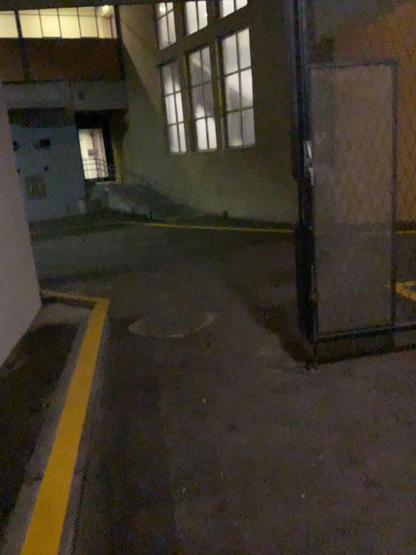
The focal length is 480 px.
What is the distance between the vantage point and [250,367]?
3.51m

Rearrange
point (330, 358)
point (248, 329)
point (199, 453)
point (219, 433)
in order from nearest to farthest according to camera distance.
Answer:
1. point (199, 453)
2. point (219, 433)
3. point (330, 358)
4. point (248, 329)

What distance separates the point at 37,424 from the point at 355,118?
2729 mm

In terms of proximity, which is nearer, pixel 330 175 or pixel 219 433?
pixel 219 433

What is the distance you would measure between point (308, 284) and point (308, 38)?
1.57 metres

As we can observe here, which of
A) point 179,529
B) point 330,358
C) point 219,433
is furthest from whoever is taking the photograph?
point 330,358

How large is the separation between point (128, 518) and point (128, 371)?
61.1 inches

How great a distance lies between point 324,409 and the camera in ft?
9.31

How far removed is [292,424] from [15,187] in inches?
138

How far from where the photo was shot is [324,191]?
3.16m

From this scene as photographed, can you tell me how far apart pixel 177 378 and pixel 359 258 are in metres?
1.53

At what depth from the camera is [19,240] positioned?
453 cm

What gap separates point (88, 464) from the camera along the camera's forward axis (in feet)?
8.08

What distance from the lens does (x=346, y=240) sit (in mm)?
3270

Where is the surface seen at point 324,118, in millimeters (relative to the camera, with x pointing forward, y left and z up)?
(3058, -748, 1026)

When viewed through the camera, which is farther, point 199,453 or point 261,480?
point 199,453

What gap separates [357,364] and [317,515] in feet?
5.05

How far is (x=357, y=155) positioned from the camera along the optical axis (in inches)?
122

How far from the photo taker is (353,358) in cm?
345

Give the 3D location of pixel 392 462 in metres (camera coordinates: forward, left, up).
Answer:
(2.30, -0.89, -0.89)

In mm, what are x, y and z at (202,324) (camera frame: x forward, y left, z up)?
(4414, 56, -436)

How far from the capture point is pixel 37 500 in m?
2.17

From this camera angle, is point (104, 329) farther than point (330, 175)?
Yes
